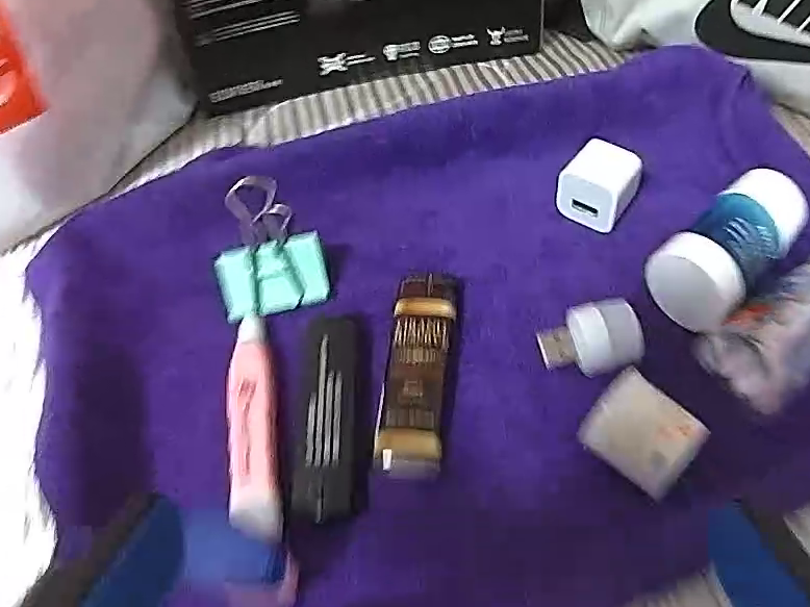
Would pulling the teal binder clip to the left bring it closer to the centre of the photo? no
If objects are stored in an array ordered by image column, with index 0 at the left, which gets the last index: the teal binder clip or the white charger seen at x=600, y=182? the white charger
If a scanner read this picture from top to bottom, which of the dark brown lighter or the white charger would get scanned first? the white charger
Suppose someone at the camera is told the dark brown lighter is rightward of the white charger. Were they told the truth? no
